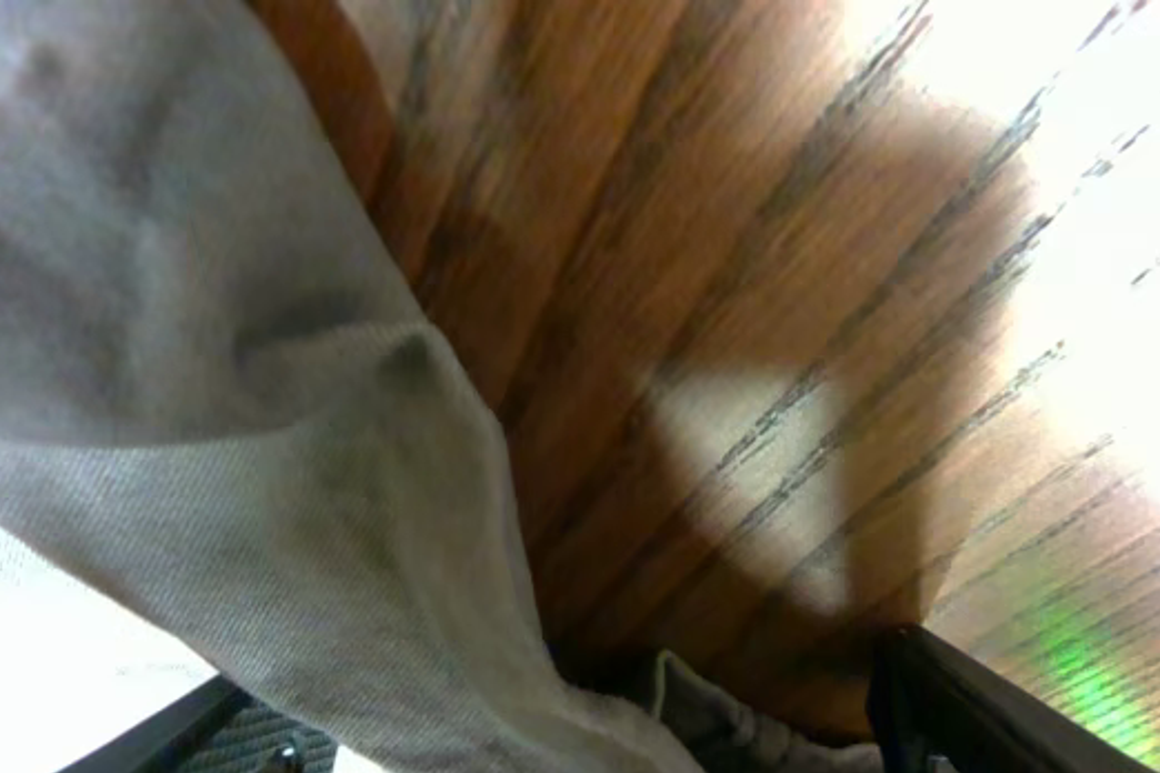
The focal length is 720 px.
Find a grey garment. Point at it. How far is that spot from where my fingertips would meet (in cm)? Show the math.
Where the fingertips would meet: at (605, 661), depth ≈ 9.5 cm
Grey garment: at (185, 387), depth ≈ 5.6 cm
Ahead = object depth - fingertip depth = 5.6 - 9.5 = -3.9 cm
Right of the fingertips ≈ -3.3 cm
Down from the fingertips ≈ -3.6 cm
Straight-line distance = √(ahead² + right² + down²) = √((-3.9)² + (-3.3)² + (-3.6)²) = 6.2 cm
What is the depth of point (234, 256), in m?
0.06
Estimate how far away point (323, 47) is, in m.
0.05
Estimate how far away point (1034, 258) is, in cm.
5.8
